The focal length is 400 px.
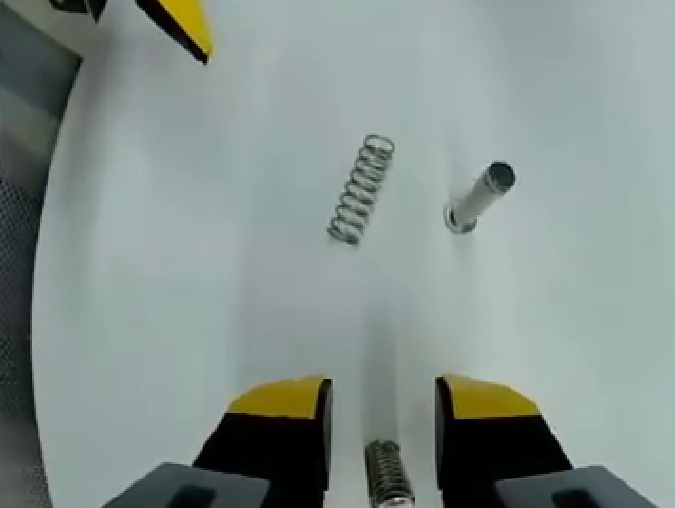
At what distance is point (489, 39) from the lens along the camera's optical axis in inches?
8.16

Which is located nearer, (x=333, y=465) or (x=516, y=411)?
(x=516, y=411)

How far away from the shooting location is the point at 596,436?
164 mm

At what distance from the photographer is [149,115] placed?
204 mm

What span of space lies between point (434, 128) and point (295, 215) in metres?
0.084

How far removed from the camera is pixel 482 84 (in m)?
0.201

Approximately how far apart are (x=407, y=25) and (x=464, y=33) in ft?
0.117

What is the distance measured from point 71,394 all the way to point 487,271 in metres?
0.228

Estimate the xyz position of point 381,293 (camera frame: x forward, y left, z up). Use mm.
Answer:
(182, -20, -18)

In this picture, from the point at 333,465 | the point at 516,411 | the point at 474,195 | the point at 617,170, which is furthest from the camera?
the point at 617,170

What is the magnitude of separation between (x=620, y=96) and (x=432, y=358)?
0.204 m

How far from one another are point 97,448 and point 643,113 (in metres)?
0.384

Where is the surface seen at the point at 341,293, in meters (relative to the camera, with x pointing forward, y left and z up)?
(0.183, -0.002, -0.018)

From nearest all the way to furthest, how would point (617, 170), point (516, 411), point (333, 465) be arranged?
point (516, 411) < point (333, 465) < point (617, 170)

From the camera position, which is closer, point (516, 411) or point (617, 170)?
point (516, 411)

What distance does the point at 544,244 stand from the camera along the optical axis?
0.184 meters

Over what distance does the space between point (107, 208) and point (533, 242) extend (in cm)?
22.4

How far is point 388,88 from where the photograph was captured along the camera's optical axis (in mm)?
202

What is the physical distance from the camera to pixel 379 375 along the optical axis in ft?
0.575

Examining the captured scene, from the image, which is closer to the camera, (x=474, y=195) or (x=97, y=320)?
(x=474, y=195)

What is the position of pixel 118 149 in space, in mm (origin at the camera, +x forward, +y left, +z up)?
(201, 126, 55)

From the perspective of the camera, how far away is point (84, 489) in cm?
16.6

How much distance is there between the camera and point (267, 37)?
0.691 ft
